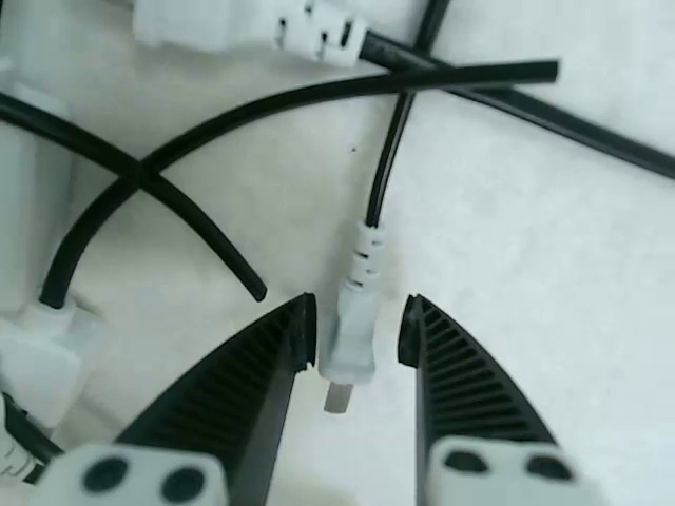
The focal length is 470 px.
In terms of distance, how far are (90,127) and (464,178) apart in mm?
84

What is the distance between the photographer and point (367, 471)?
6.76 inches

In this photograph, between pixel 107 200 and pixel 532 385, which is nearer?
pixel 107 200

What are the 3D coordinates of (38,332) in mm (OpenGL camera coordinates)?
(-75, -19, -115)

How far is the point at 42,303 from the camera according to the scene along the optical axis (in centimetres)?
11.4

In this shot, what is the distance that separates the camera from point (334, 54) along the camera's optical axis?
0.091 metres

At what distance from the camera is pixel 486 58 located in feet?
0.315

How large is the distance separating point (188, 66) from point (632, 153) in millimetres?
95

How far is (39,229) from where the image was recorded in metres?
0.102

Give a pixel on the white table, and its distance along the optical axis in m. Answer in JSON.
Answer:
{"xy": [548, 233], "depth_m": 0.118}

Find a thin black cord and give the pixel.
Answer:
(389,158)

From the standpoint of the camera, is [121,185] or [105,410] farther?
[105,410]

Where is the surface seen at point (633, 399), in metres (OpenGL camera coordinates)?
(0.088, -0.045, -0.149)

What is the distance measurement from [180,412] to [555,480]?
64mm

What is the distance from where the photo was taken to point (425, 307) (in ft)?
0.391

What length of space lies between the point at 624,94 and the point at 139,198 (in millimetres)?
110

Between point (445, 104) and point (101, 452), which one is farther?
point (445, 104)

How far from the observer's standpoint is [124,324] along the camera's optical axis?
135 mm

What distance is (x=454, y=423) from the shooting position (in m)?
0.085

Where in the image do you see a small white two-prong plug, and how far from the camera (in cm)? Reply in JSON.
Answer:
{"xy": [348, 339], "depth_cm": 12.1}
